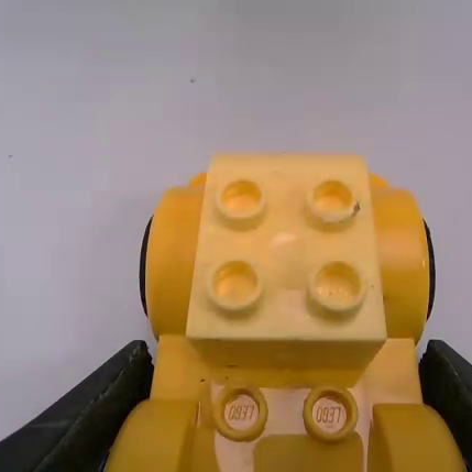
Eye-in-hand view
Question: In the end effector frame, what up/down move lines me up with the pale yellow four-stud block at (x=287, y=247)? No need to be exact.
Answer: up: 3 cm

